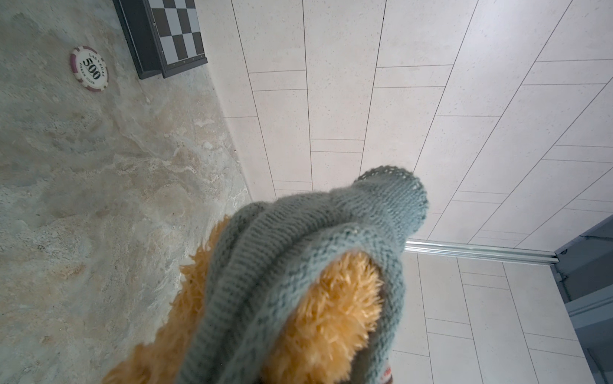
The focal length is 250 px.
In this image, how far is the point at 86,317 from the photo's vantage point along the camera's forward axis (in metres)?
0.248

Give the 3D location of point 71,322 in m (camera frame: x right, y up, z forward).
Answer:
(-0.247, -0.127, 0.231)

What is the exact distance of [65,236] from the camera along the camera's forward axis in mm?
227

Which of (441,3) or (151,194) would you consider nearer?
(151,194)

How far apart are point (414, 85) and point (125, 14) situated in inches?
18.80

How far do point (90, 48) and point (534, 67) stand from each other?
2.138 feet

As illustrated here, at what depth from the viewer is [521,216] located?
2.447 ft

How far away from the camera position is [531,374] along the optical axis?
0.683 metres

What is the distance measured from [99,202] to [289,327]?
0.306 m

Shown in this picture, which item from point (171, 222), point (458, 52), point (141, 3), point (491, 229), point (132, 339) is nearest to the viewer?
point (141, 3)

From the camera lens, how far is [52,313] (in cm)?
21.5

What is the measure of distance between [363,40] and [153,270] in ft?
1.636

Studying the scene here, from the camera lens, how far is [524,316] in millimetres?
768

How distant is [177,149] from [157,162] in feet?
0.183

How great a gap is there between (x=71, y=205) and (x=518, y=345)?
103.3 cm

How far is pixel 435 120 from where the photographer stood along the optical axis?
22.01 inches

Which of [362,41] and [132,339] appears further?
[362,41]

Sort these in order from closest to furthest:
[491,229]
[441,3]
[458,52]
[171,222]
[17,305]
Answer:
[17,305] < [171,222] < [441,3] < [458,52] < [491,229]

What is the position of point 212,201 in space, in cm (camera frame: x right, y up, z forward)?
(-20.8, -2.0, 52.3)

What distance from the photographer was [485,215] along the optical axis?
0.760 m

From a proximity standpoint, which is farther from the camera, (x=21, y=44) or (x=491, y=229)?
(x=491, y=229)

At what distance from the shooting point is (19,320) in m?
0.188

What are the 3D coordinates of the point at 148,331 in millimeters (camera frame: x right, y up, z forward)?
(-238, -194, 343)
